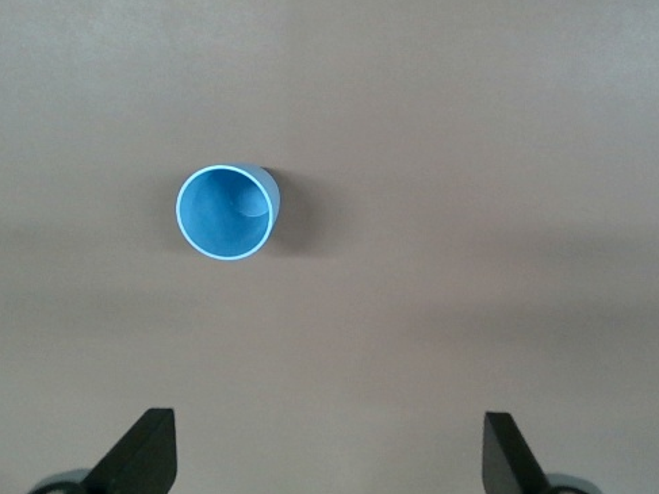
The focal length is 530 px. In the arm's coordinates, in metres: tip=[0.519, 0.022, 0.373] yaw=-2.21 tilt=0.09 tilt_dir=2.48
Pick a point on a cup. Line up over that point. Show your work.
Cup: at (226, 214)
Going straight down, the gripper lands at: (355, 214)
Gap right in the picture ≈ -0.126 m
Gap up in the picture ≈ 0.005 m
Picture right, in the arm's axes = (cos(yaw), sin(yaw)) = (cos(-2.21), sin(-2.21)) = (-0.597, -0.803)
Picture up, in the arm's axes = (-sin(yaw), cos(yaw)) = (0.803, -0.597)
Move = gap right × picture right + gap up × picture up = -0.126 × (-0.597, -0.803) + 0.005 × (0.803, -0.597) = (0.079, 0.098) m
Goal = tip + move = (0.519, 0.022) + (0.079, 0.098) = (0.598, 0.120) m
Length of the move = √(0.079² + 0.098²) = 0.126 m
Lined up before moving (within 0.02 m)? 0.126 ≥ 0.02, so no
